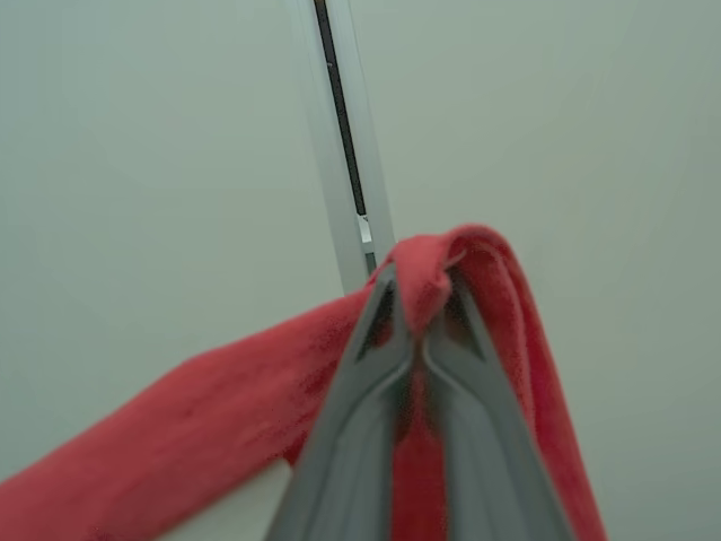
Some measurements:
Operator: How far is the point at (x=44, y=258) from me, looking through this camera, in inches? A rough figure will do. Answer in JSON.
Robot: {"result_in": 33}
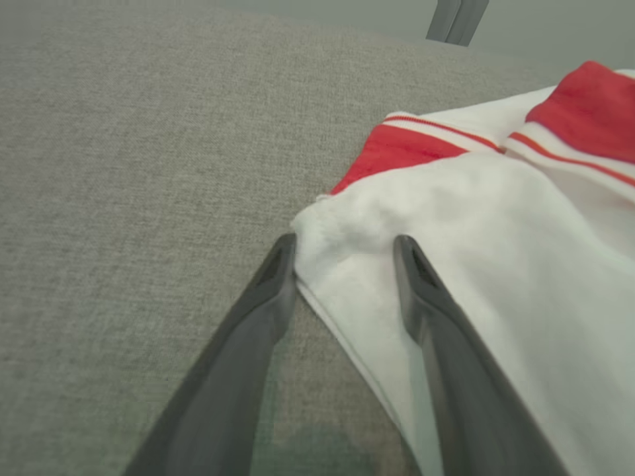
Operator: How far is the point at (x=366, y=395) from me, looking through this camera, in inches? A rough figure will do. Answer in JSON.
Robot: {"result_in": 4}
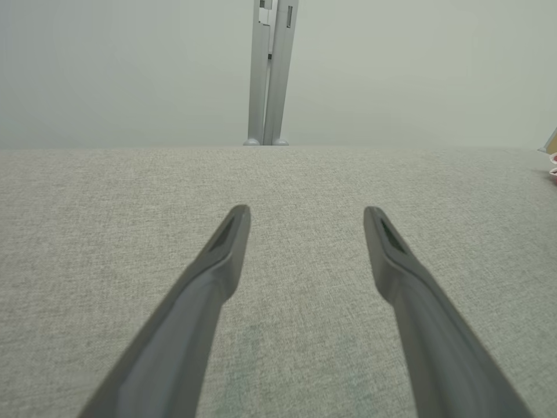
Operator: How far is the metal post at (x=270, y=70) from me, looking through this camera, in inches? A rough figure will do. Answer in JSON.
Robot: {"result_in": 22}
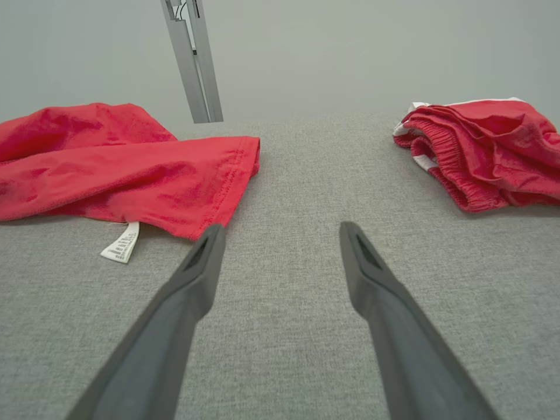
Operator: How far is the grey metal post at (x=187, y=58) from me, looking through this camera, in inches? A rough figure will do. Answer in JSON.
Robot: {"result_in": 24}
